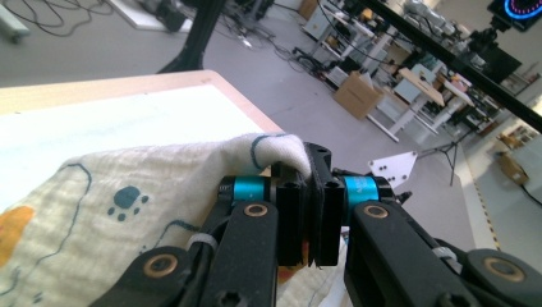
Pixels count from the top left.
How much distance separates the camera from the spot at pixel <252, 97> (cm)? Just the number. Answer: 227.0
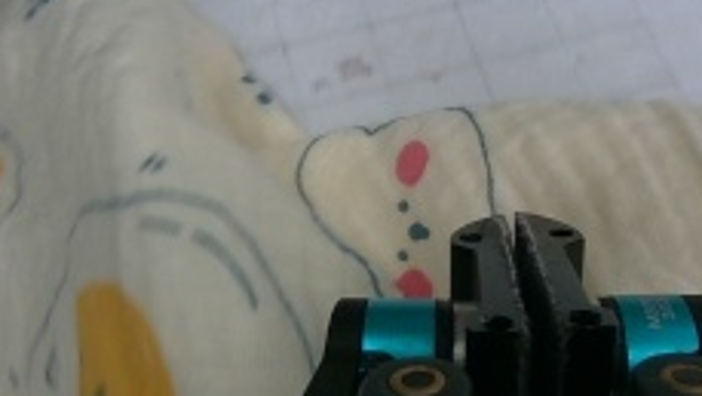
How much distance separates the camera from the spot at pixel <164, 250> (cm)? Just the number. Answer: 12.2
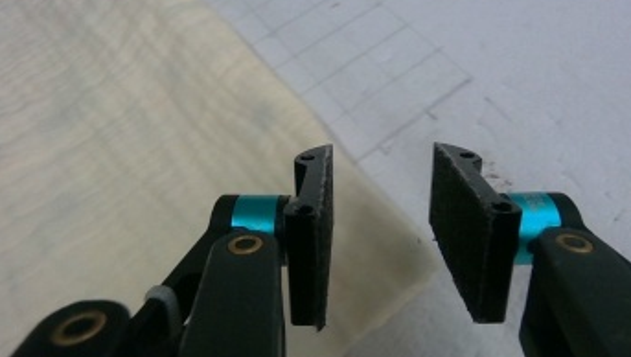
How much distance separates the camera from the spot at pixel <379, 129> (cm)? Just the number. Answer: 15.1
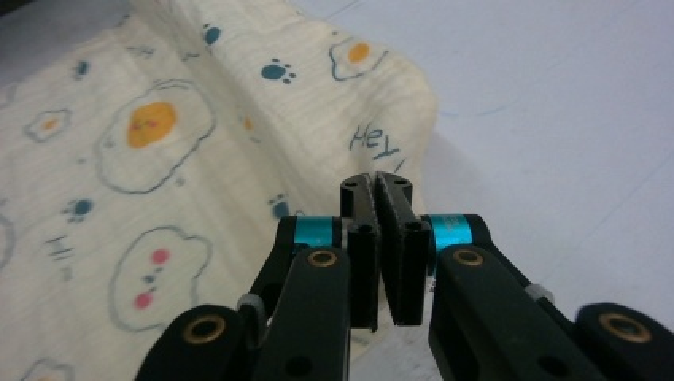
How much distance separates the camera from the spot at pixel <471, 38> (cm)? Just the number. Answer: 21.6
